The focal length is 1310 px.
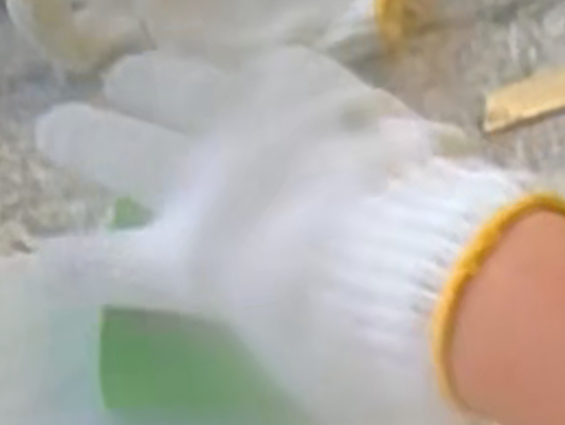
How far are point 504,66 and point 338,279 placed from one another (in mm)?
228

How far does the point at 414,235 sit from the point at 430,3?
0.247 metres

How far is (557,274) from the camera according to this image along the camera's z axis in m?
0.299

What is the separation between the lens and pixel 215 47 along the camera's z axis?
0.529 m

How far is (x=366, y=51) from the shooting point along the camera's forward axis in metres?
0.520

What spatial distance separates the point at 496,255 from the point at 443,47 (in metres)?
0.241

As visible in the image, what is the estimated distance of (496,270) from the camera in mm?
307

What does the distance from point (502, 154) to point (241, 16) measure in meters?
0.119

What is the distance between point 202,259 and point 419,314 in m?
0.074

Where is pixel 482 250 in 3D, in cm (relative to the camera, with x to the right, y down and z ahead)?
(4.7, 0.9, 31.1)

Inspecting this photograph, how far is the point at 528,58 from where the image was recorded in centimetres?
53.2

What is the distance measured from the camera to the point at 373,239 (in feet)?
1.080

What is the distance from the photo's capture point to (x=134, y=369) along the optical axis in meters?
0.435

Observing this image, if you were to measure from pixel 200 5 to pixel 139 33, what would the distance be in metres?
0.028

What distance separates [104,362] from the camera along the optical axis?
43.4 cm

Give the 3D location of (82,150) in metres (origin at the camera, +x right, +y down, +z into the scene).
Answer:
(-0.063, -0.020, 0.415)

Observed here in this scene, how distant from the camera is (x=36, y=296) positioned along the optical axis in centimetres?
44.0

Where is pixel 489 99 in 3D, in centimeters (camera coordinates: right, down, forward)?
(8.1, -4.4, 52.1)
